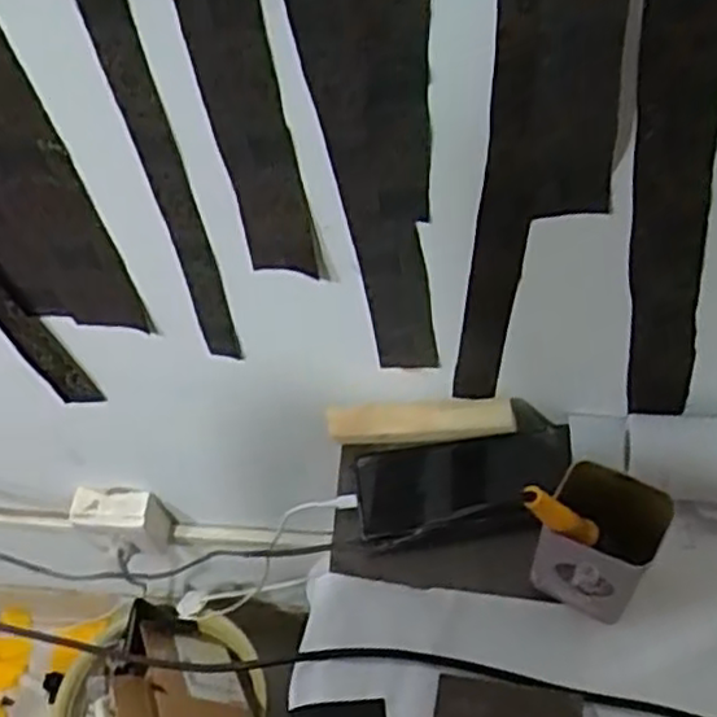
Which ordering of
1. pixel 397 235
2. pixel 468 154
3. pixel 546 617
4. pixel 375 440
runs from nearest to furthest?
pixel 468 154
pixel 397 235
pixel 546 617
pixel 375 440

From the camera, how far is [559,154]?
0.47m

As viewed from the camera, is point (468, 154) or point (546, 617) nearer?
point (468, 154)

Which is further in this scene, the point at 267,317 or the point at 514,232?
the point at 267,317

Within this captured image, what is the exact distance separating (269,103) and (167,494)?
0.54m

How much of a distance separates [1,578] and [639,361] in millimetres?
1018

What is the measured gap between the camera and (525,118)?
17.87 inches

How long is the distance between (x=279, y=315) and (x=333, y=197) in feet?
0.47

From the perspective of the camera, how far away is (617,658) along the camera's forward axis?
596 mm

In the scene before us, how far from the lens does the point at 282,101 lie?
48.0 cm

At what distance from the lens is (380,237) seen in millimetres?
553

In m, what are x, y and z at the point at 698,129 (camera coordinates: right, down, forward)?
(0.181, -0.122, 0.456)

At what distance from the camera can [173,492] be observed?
0.90 metres

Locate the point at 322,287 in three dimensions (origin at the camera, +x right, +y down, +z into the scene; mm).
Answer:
(-25, -50, 603)

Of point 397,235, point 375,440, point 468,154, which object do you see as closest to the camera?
point 468,154

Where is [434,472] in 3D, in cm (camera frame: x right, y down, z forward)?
(7.1, 10.6, 79.3)

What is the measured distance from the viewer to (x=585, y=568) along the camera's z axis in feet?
1.81

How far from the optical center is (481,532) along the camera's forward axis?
0.65 metres

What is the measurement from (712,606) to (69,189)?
53.3cm

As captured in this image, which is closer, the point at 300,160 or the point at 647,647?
the point at 300,160

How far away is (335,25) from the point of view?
0.44 metres

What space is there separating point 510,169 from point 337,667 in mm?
364

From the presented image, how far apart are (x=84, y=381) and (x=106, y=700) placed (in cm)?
55.5
